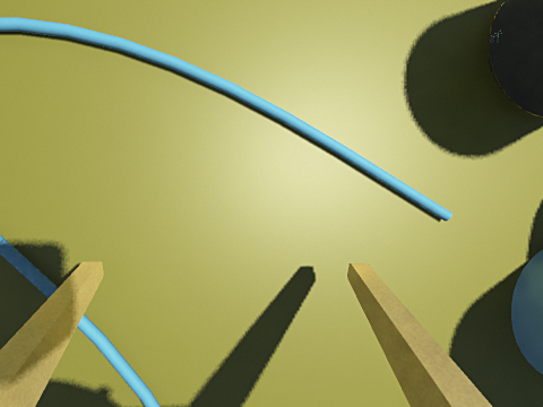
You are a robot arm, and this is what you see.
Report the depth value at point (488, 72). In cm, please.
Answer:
It's 17.5 centimeters away.
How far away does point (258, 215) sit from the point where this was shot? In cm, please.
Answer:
14.4 centimeters from the camera.
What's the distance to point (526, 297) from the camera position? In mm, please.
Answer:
169 millimeters or so.
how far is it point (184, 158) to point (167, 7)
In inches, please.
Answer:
2.6 inches or so.
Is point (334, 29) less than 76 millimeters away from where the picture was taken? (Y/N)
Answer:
N
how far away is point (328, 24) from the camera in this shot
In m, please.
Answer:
Somewhere near 0.155 meters.
